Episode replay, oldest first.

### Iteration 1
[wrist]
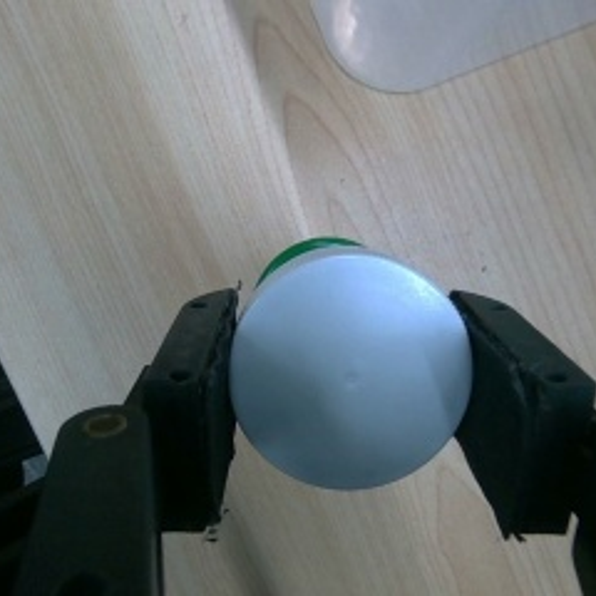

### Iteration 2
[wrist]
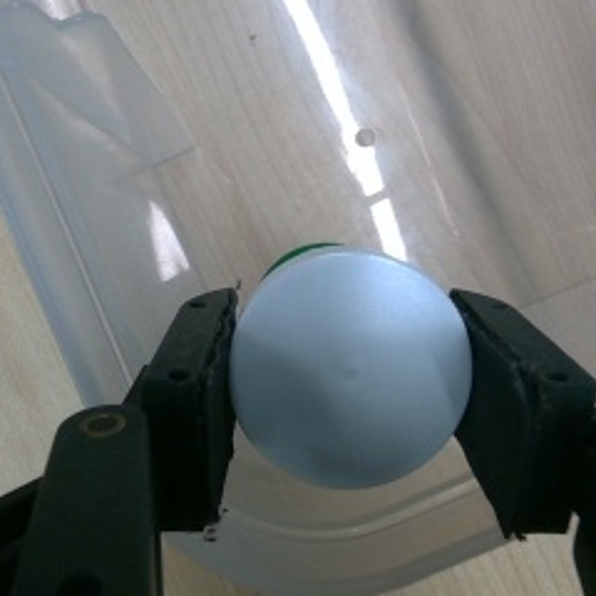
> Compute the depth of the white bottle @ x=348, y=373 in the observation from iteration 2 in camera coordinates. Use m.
0.079 meters.
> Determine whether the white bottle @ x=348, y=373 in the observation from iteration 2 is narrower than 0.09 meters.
Yes.
